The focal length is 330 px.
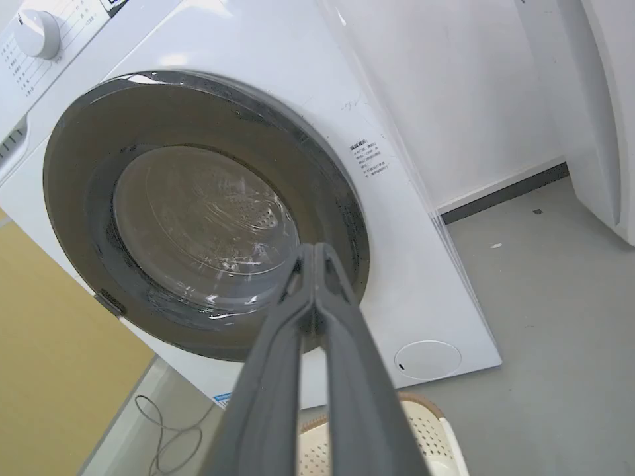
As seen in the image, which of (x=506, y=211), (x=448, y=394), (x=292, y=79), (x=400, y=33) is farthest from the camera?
(x=506, y=211)

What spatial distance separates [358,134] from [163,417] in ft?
3.692

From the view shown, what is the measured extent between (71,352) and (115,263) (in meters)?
0.738

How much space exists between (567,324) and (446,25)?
67.4cm

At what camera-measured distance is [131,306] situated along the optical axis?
0.566 m

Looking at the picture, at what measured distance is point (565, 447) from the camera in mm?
456

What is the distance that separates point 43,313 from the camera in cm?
98.0

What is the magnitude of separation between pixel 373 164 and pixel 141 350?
121.7 cm

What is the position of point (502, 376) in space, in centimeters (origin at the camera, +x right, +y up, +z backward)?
(33.0, -24.7, -58.2)

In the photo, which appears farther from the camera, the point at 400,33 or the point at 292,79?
the point at 400,33

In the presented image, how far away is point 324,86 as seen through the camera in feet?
1.181

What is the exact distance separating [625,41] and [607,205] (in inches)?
12.75

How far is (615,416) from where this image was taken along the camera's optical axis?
451mm

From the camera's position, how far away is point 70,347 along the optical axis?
101.6 cm

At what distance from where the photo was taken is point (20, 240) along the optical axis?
98.1 cm

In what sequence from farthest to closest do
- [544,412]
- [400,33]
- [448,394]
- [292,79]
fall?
[400,33] > [448,394] > [544,412] > [292,79]

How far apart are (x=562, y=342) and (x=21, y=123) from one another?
0.937 meters

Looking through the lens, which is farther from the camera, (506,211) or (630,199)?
(506,211)

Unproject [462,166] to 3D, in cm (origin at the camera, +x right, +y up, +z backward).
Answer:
(39.8, 19.7, -89.7)

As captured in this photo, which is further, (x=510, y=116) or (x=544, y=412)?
(x=510, y=116)

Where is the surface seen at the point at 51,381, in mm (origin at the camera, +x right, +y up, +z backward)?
(-809, -438, -942)

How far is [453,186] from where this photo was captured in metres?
0.933

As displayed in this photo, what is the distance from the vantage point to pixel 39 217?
0.519 meters
